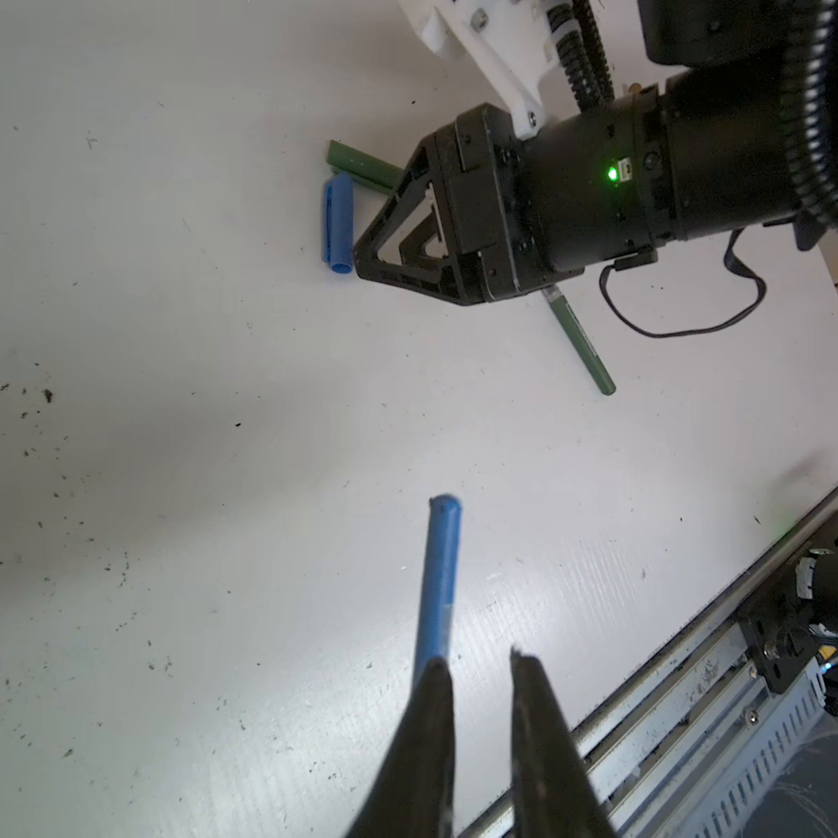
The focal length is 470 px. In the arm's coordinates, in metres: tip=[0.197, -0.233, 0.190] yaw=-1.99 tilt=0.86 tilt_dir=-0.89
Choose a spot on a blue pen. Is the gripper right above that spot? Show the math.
Blue pen: at (438, 573)
Where the gripper would land: (323, 609)
Error right in the image ~ -0.004 m
Error up in the image ~ 0.020 m
Image right, in the arm's axes = (cos(yaw), sin(yaw)) = (cos(-1.99), sin(-1.99)) = (-0.407, -0.913)
Image up, in the arm's axes = (-sin(yaw), cos(yaw)) = (0.913, -0.407)
Move = error right * image right + error up * image up = -0.004 * (-0.407, -0.913) + 0.020 * (0.913, -0.407) = (0.020, -0.004) m
Goal = tip + move = (0.197, -0.233) + (0.020, -0.004) = (0.217, -0.237) m
Length of the move = sqrt(0.020**2 + (-0.004)**2) = 0.02040 m
Lined up (within 0.02 m)? 0.02040 >= 0.02, so no
